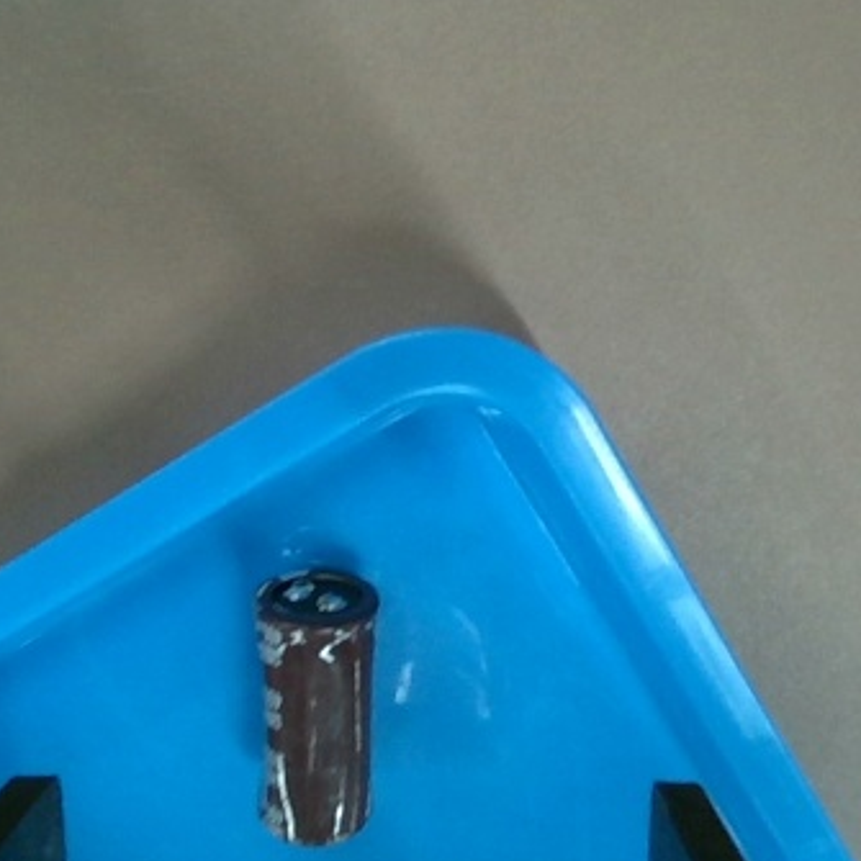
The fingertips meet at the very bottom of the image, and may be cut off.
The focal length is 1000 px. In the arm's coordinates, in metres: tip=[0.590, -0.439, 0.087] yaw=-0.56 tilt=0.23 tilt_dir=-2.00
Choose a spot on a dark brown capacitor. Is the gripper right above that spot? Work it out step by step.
Dark brown capacitor: at (317, 615)
Where the gripper would land: (364, 648)
Gap right in the picture ≈ -0.011 m
Gap up in the picture ≈ 0.008 m
Picture right, in the arm's axes = (cos(yaw), sin(yaw)) = (cos(-0.56), sin(-0.56)) = (0.847, -0.531)
Picture up, in the arm's axes = (-sin(yaw), cos(yaw)) = (0.531, 0.847)
Move = gap right × picture right + gap up × picture up = -0.011 × (0.847, -0.531) + 0.008 × (0.531, 0.847) = (-0.005, 0.013) m
Goal = tip + move = (0.590, -0.439) + (-0.005, 0.013) = (0.585, -0.426) m
Distance to move = √((-0.005)² + 0.013²) = 0.014 m
Lined up (within 0.02 m)? 0.014 < 0.02, so yes
